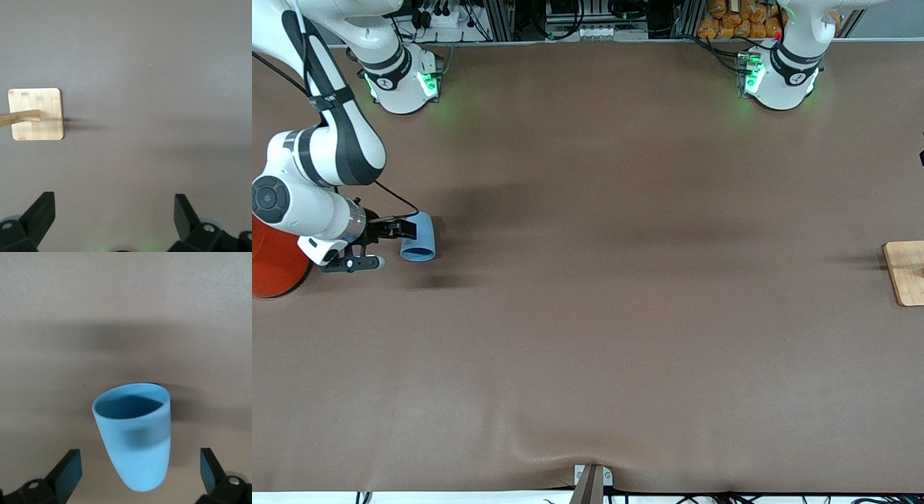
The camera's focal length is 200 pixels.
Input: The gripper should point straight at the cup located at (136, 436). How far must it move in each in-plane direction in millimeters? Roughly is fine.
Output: left 6 millimeters and up 1 millimeter
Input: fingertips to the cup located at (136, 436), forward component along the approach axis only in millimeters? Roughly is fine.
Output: 32 millimeters
